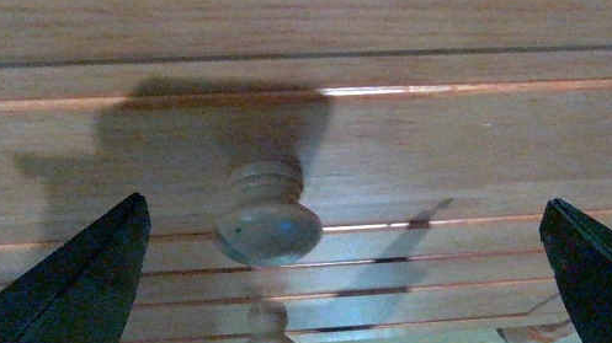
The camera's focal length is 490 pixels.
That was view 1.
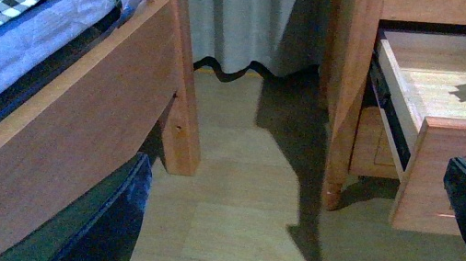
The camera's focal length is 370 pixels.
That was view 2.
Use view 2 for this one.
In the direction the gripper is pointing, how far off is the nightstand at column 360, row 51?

Estimated 397 mm.

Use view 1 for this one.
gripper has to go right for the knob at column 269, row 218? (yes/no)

no

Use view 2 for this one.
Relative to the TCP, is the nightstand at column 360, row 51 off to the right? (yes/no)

yes

